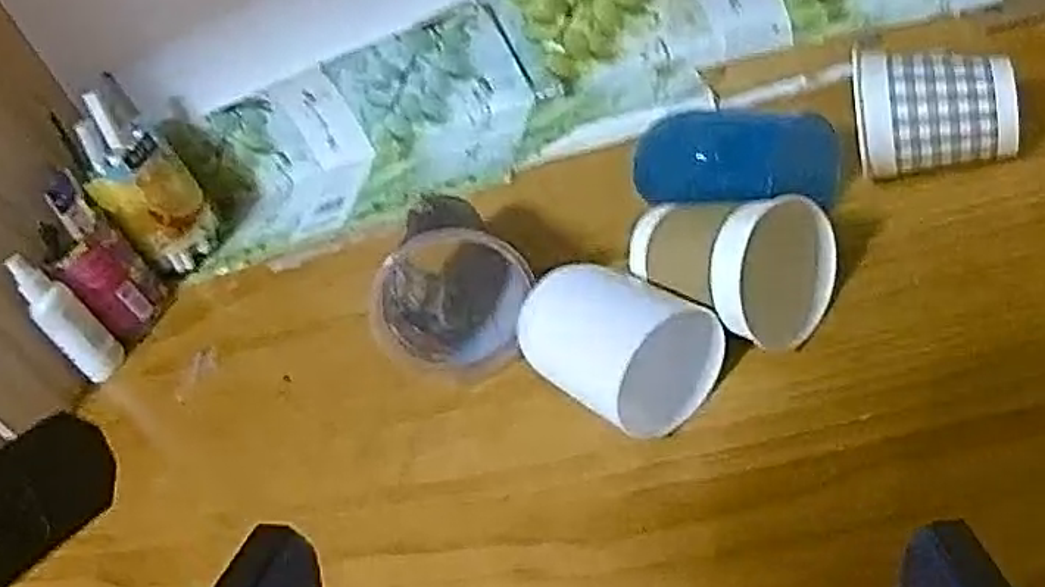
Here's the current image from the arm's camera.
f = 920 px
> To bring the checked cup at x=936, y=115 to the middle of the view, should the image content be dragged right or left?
Left
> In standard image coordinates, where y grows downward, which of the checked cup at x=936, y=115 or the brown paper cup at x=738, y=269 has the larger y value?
The brown paper cup
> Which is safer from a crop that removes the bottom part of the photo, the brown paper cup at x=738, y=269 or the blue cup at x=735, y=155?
The blue cup
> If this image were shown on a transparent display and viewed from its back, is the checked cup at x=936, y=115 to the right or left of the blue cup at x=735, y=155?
Left
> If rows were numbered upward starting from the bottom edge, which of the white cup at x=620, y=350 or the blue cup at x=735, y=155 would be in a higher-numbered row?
The blue cup
